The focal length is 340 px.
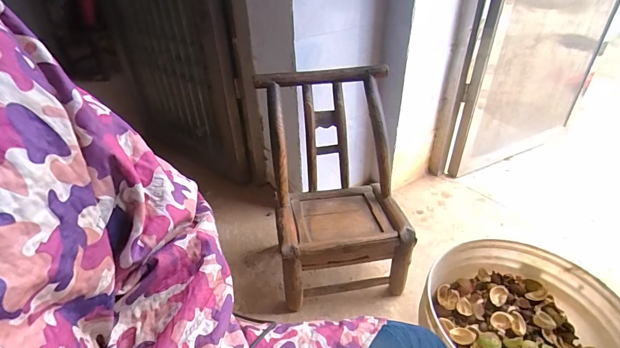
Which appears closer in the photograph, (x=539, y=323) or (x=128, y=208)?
(x=128, y=208)

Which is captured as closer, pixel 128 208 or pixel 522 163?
pixel 128 208

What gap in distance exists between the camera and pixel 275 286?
100.2 cm

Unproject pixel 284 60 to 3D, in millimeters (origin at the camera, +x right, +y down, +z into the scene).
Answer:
(-77, -348, 1039)

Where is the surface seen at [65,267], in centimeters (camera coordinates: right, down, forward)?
(-11.7, 4.5, 16.2)

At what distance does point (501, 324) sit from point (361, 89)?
27.32 inches

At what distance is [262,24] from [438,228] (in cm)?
89.4

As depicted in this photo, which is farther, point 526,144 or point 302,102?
point 526,144

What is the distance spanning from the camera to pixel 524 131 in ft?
5.241

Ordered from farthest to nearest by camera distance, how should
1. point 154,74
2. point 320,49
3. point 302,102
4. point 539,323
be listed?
point 154,74 → point 320,49 → point 302,102 → point 539,323

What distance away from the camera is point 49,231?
0.154 meters

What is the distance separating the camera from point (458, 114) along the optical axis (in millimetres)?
1384

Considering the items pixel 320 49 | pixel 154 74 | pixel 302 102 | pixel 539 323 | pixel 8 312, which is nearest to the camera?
pixel 8 312

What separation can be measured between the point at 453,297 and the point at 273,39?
0.831m

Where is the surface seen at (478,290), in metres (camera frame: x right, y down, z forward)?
(0.323, 0.224, 0.651)

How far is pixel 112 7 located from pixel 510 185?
1792 millimetres

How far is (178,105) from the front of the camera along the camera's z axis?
56.86 inches

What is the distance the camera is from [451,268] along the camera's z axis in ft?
2.172

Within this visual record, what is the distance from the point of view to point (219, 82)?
1.152 meters

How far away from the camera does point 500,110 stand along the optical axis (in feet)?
5.026

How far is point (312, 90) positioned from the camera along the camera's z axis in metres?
0.961

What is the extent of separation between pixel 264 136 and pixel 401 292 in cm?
71.4

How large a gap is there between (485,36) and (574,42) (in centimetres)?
57.0
